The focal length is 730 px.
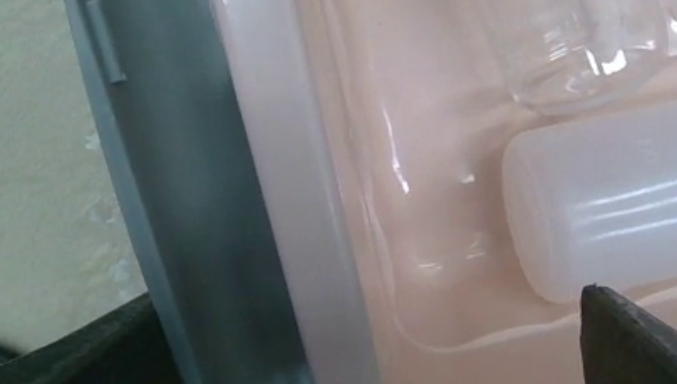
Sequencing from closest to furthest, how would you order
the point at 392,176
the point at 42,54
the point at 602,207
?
1. the point at 602,207
2. the point at 42,54
3. the point at 392,176

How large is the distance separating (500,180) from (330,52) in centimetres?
8.1

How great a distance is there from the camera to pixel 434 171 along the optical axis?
0.27m

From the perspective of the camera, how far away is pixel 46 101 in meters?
0.25

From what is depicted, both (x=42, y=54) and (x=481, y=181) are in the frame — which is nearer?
(x=42, y=54)

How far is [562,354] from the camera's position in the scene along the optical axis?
26.3 cm

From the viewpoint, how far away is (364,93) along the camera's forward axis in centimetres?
25.7

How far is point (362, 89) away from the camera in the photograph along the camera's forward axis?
10.09 inches

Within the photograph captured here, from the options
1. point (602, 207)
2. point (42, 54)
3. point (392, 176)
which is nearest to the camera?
point (602, 207)

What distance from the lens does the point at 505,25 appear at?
0.25 metres

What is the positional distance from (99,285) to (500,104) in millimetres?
160

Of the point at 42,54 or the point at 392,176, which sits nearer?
the point at 42,54

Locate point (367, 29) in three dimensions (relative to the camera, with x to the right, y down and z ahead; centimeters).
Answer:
(1.1, -5.6, 25.0)

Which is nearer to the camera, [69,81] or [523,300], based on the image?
[69,81]

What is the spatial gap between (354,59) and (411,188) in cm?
5.3

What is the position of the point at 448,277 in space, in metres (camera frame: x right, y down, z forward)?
(0.044, 0.034, 0.282)

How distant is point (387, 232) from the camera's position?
0.27 meters

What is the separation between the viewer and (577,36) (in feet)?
0.83

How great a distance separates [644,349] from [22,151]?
0.716 feet

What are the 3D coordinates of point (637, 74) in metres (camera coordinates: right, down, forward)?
(0.112, -0.044, 0.259)

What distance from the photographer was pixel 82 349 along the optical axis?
10.8cm

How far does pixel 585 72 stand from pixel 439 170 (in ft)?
0.21

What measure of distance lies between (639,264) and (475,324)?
7.6 centimetres
